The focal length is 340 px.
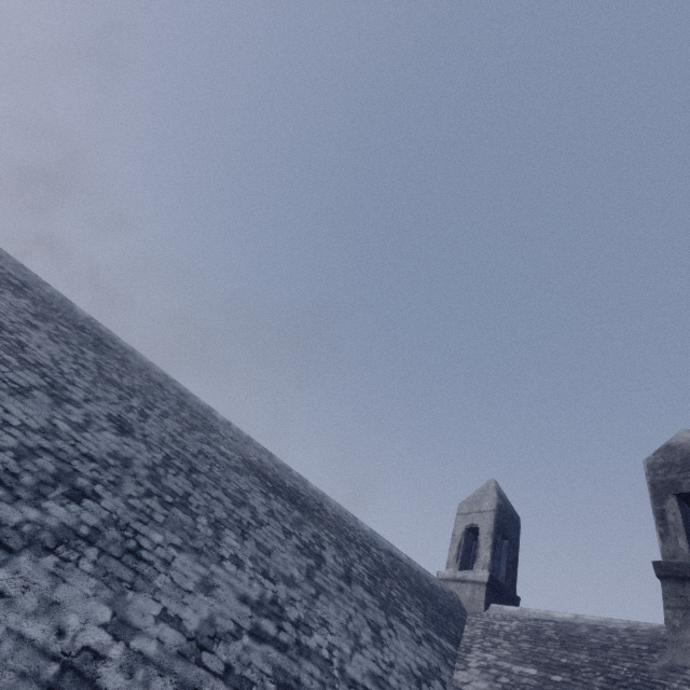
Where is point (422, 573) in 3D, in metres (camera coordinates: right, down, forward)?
(2.07, 6.12, 9.27)

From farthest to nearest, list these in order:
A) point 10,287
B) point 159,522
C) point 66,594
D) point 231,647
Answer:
point 10,287 > point 159,522 > point 231,647 > point 66,594

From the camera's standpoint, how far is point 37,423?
4.54 meters

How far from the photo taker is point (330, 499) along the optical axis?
9016 mm

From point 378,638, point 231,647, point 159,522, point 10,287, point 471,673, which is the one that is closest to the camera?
point 231,647

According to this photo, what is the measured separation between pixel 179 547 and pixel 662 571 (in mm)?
8076

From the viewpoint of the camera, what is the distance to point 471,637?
766 cm

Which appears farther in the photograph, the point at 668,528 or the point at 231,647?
the point at 668,528

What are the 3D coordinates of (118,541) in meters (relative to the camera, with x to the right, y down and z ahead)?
(-2.58, 2.24, 3.93)

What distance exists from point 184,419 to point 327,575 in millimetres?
4199

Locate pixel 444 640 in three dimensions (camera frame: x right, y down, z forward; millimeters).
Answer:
(2065, 6129, 7145)

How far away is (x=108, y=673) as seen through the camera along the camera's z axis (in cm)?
291

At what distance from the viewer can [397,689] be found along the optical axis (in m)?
5.09

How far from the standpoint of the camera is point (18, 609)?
285 centimetres

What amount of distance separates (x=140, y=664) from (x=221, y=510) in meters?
2.55

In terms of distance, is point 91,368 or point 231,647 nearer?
point 231,647

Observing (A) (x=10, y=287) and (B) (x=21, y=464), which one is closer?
(B) (x=21, y=464)

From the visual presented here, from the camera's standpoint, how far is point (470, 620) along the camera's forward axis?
28.3 ft

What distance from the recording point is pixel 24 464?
391 centimetres

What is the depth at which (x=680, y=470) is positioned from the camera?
7.07 metres

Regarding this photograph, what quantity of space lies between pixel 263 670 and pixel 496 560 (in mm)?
8497

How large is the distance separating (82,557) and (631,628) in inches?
361

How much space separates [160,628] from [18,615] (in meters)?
1.23
